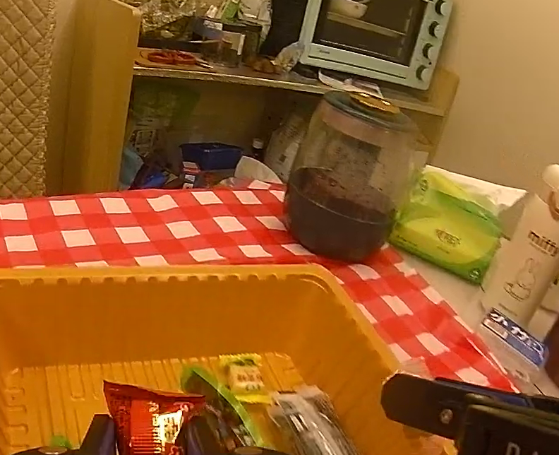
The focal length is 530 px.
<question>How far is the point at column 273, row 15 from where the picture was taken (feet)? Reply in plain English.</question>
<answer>About 4.0 ft from the camera.</answer>
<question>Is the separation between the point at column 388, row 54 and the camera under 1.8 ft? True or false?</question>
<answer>False.</answer>
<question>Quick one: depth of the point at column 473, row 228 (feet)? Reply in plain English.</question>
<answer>2.0 ft.</answer>
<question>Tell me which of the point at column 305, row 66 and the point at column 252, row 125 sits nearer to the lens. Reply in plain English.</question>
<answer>The point at column 305, row 66, by the look of it.</answer>
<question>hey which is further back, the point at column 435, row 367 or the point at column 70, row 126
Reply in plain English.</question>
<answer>The point at column 70, row 126, by depth.</answer>
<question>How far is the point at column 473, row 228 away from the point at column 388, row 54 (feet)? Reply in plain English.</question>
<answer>About 2.7 ft apart.</answer>
